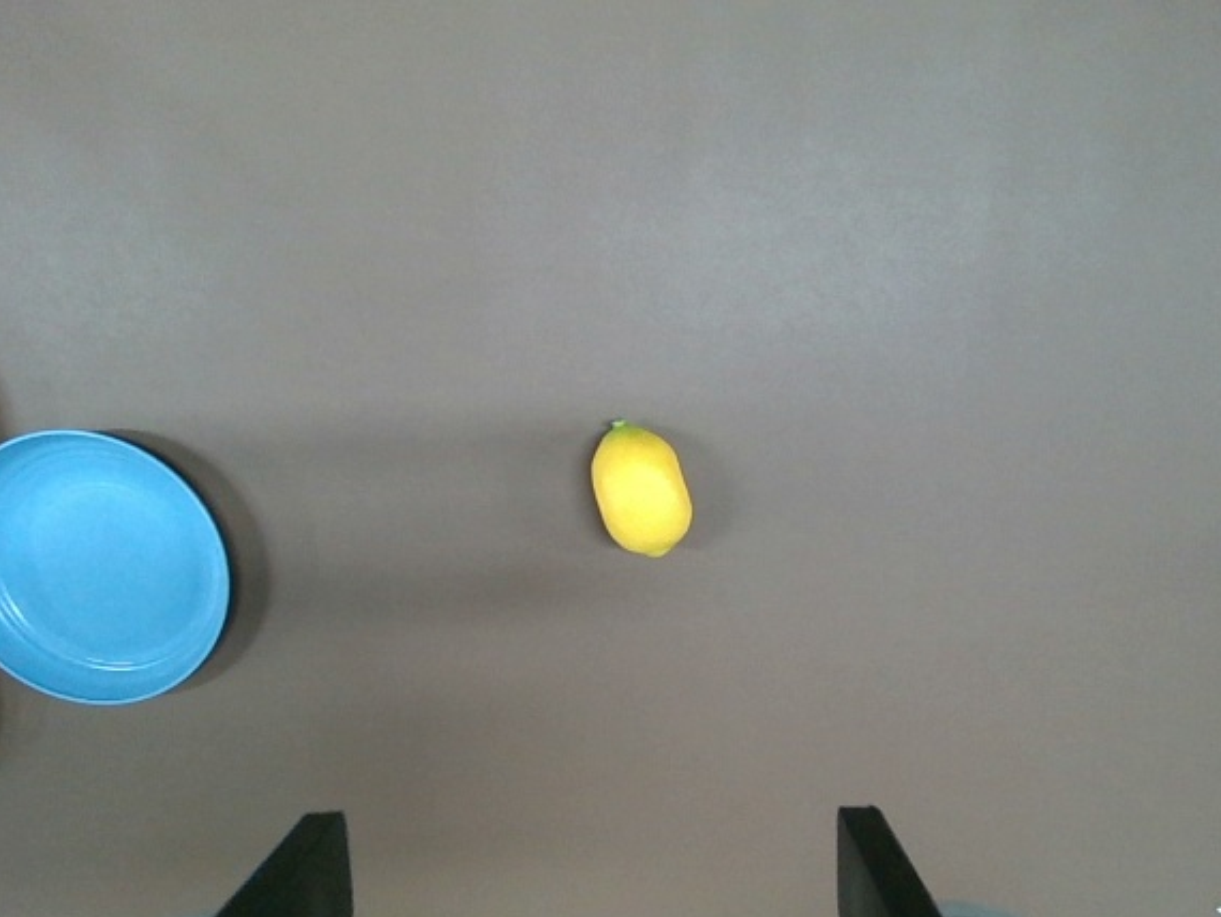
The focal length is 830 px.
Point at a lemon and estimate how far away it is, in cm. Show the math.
Location: (637, 472)
Edge pixels: (620, 421), (660, 555)
Apparent size = √((660 − 620)² + (555 − 421)²) = 140 px
Physical size ≈ 9.2 cm
Depth = focal length × physical size / apparent size = 830 × 9.2 / 140 = 54.5 cm
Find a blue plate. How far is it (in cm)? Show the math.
Location: (95, 577)
Edge pixels: (94, 433), (94, 703)
Apparent size = 703 − 433 = 270 px
Physical size ≈ 19.7 cm
Depth = focal length × physical size / apparent size = 830 × 19.7 / 270 = 60.6 cm
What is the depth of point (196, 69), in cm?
52.4
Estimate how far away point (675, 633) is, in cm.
60.6
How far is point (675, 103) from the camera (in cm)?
52.7
